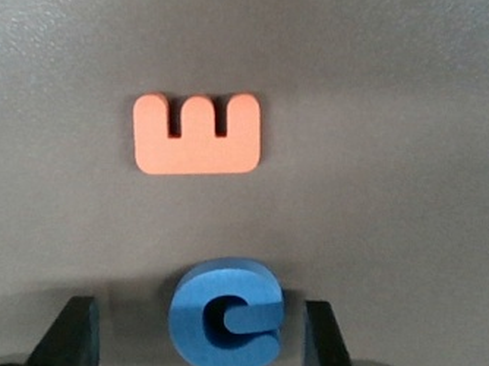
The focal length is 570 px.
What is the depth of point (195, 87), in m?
0.148
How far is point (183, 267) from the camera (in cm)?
15.8
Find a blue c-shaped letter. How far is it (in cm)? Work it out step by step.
Location: (227, 305)
Opposite edges: (169, 316), (283, 316)
Span in the image = 283 - 169 = 114 px
Physical span ≈ 3.1 cm
Depth = focal length × physical span / span in the image = 570 × 3.1 / 114 = 15.5 cm
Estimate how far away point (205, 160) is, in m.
0.145
